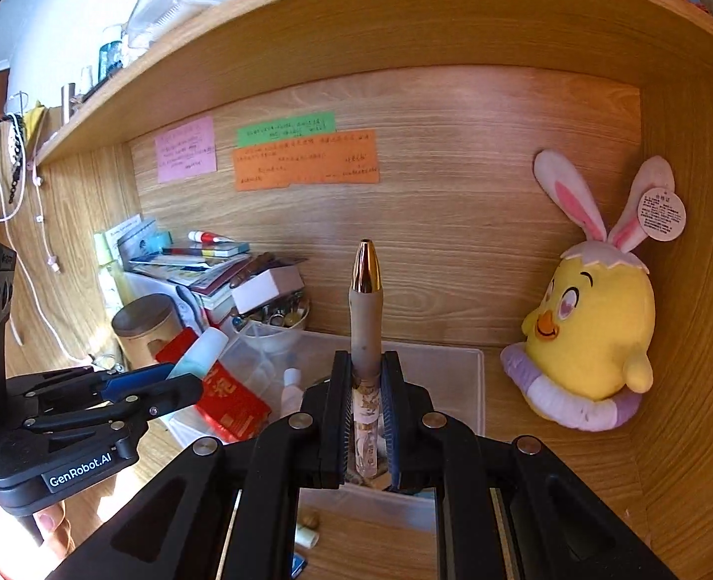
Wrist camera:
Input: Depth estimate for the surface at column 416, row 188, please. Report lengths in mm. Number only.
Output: 328
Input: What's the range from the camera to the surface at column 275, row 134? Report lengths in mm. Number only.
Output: 343
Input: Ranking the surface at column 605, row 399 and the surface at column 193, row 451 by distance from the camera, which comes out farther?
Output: surface at column 605, row 399
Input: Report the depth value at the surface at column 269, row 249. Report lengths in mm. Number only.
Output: 428
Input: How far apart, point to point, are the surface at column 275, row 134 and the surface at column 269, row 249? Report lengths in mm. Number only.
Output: 164
